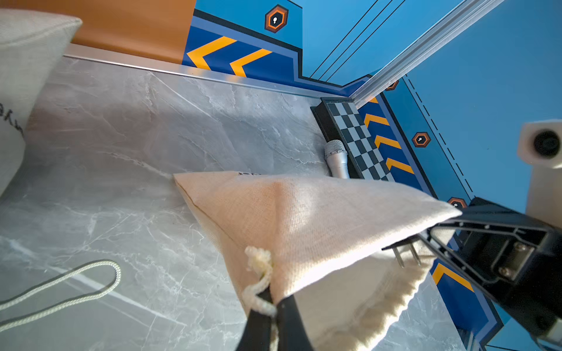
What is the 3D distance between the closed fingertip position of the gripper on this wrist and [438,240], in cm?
15.6

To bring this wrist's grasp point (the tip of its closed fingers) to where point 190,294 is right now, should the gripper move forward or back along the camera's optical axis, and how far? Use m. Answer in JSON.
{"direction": "forward", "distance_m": 0.128}

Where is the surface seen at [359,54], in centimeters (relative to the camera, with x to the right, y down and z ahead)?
(22.2, -29.2, 51.8)

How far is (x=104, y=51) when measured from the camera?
27.9 centimetres

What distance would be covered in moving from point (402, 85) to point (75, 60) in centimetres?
75.9

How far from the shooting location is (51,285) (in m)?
0.169

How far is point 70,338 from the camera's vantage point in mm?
166

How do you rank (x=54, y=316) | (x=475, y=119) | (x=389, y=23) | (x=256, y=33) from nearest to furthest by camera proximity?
(x=54, y=316) → (x=256, y=33) → (x=389, y=23) → (x=475, y=119)

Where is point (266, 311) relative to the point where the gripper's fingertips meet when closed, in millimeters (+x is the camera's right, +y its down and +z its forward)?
(-3, -4, -25)

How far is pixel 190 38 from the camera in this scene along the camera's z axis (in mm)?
323

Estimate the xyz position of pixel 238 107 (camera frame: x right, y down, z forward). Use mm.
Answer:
(-68, -114, 370)

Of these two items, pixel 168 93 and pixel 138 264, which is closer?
pixel 138 264

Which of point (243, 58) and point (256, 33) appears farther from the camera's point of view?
point (243, 58)

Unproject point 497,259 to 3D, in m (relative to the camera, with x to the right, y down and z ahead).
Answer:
(0.176, 0.065, 0.155)

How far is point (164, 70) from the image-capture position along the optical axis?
1.029 ft

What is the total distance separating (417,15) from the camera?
1.517 ft

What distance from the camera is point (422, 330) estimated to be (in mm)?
435

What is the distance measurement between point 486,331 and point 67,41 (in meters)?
0.945

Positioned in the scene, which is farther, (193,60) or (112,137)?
(193,60)

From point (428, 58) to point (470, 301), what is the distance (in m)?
0.649

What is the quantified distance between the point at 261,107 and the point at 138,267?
31.7 centimetres

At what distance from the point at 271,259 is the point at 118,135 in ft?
0.853

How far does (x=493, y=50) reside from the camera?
0.470m

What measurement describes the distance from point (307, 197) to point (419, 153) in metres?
0.646

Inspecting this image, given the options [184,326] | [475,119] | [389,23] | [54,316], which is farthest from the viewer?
[475,119]

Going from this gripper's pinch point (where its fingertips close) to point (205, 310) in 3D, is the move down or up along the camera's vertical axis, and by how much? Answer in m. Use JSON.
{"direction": "down", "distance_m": 0.097}

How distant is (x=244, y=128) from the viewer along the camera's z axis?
360 mm
